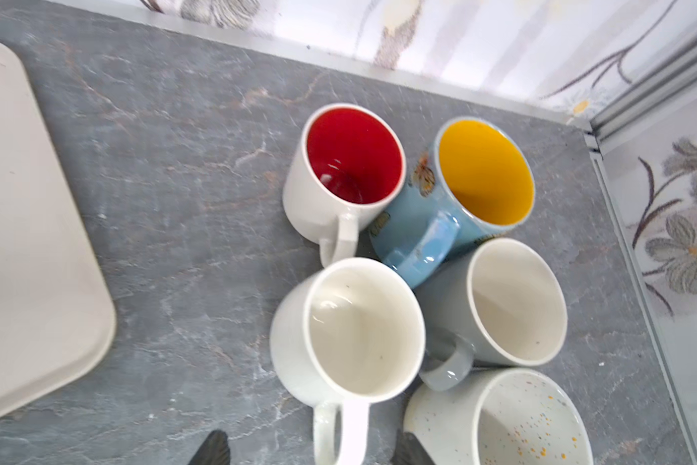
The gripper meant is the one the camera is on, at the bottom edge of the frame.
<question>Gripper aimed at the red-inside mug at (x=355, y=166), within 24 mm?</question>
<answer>Nope</answer>
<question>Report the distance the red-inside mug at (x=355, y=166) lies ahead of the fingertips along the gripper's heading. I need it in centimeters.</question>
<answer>Counting only the direction the gripper points, the red-inside mug at (x=355, y=166) is ahead of the jaw tips by 23.8 cm.</answer>
